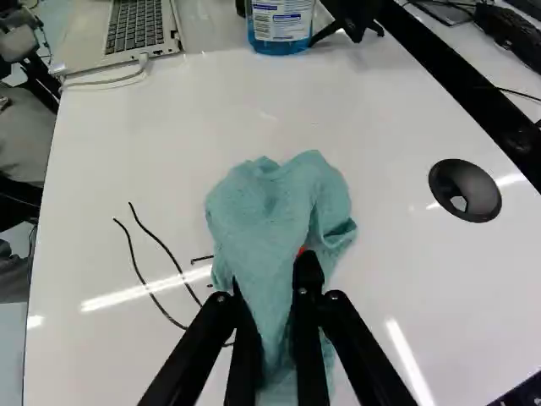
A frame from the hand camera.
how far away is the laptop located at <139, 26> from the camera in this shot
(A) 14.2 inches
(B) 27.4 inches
A
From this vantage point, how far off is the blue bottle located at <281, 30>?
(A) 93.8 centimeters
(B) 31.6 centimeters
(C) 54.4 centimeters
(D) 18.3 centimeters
B
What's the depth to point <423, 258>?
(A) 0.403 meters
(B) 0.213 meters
B
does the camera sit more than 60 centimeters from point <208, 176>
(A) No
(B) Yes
A
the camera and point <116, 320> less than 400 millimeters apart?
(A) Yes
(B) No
A
